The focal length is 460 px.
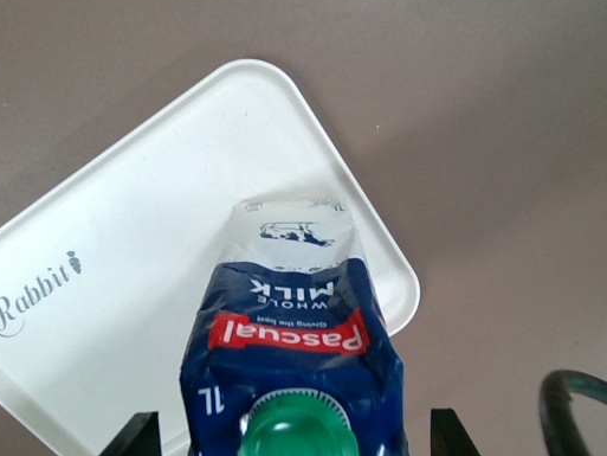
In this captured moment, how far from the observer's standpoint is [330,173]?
30.9cm

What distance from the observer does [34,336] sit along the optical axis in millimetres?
336

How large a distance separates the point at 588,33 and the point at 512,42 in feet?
0.168

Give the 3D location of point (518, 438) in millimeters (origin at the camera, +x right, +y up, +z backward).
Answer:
(188, -184, -379)

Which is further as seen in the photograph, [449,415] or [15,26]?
[15,26]

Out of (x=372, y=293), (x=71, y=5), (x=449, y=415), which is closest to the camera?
(x=449, y=415)

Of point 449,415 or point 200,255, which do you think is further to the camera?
point 200,255

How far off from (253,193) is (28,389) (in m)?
0.229

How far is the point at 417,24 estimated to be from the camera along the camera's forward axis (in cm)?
29.1

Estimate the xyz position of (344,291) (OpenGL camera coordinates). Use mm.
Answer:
(17, -26, -182)

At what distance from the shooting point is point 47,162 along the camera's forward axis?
308 millimetres

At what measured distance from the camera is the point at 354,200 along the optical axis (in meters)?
0.313

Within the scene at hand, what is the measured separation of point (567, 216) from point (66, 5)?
360 millimetres

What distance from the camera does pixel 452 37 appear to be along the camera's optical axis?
29.4 centimetres

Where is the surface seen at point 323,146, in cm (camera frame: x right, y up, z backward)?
(1.4, 5.4, -30.5)

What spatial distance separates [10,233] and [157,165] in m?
0.113

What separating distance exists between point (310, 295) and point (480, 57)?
0.689 feet

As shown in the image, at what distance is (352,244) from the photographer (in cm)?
22.8

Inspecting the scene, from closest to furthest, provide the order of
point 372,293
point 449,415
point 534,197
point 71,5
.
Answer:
1. point 449,415
2. point 372,293
3. point 71,5
4. point 534,197

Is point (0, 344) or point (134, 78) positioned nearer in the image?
point (134, 78)

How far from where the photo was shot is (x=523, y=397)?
368 mm

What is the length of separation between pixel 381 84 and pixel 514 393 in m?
0.272

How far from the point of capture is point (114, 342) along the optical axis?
0.339 metres
